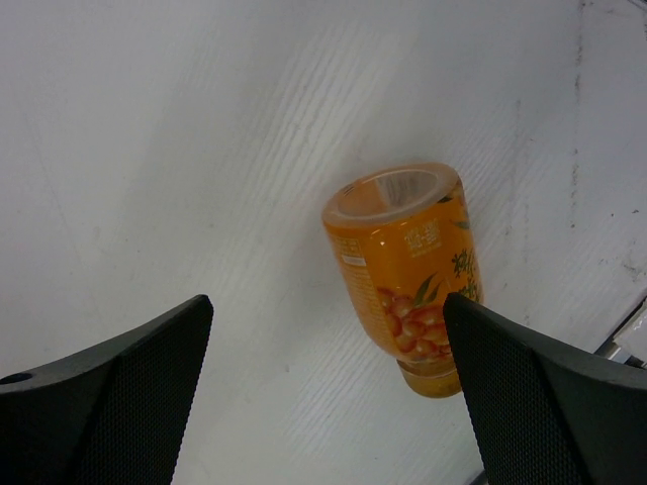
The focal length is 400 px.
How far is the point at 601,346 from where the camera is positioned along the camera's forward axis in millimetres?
229

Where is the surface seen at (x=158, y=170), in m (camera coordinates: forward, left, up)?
(0.234, 0.103, 0.047)

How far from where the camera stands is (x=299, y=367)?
26.0 cm

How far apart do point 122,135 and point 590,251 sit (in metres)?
0.273

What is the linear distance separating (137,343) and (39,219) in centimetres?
21.6

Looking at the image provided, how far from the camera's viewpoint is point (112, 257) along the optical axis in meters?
0.254

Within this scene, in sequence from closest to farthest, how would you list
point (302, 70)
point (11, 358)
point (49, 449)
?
point (49, 449), point (302, 70), point (11, 358)

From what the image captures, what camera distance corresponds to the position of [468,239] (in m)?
0.173

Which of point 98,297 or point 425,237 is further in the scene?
point 98,297

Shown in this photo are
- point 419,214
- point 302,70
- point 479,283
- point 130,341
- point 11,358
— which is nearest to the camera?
point 130,341

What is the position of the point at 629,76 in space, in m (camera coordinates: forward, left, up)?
(0.191, -0.145, 0.084)

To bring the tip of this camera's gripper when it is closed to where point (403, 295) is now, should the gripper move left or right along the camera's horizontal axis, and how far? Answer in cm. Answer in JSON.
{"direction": "right", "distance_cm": 3.1}

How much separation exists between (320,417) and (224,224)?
14.4 cm

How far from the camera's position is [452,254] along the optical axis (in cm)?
16.5

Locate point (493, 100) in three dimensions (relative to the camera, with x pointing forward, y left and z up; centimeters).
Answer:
(20.1, -8.3, 7.6)

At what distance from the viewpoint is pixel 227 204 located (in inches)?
9.25

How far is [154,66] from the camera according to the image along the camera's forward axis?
21.8 cm

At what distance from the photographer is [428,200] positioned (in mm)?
162

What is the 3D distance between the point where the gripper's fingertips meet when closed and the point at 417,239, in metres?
0.043

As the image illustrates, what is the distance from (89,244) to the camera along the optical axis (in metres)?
0.254

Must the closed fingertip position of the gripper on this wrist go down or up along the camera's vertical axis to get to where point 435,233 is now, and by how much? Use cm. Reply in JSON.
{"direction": "up", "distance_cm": 2.4}

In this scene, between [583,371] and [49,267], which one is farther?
[49,267]

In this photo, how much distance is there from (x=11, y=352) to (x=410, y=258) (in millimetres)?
303

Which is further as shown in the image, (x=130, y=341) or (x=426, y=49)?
(x=426, y=49)

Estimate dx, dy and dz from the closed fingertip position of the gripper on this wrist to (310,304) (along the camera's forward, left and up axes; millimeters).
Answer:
(97, 11, -17)

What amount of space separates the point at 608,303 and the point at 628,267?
0.075ft

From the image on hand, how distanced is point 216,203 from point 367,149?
0.094m
